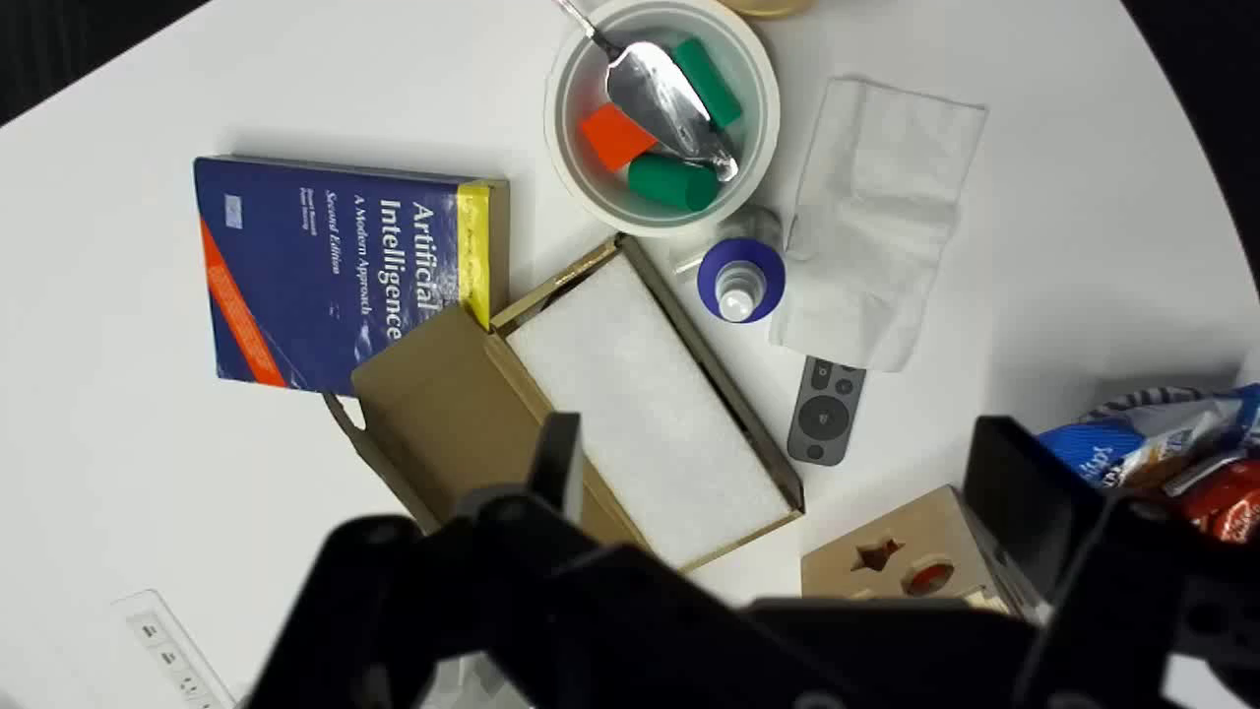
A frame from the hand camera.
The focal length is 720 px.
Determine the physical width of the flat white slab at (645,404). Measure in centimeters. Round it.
12 centimeters
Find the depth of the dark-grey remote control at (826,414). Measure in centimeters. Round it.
57 centimeters
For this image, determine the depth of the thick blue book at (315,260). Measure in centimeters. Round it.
57 centimeters
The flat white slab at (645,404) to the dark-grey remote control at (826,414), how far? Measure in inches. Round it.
6 inches
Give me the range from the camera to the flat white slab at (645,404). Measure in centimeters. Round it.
55 centimeters
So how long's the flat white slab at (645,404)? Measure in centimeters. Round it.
24 centimeters
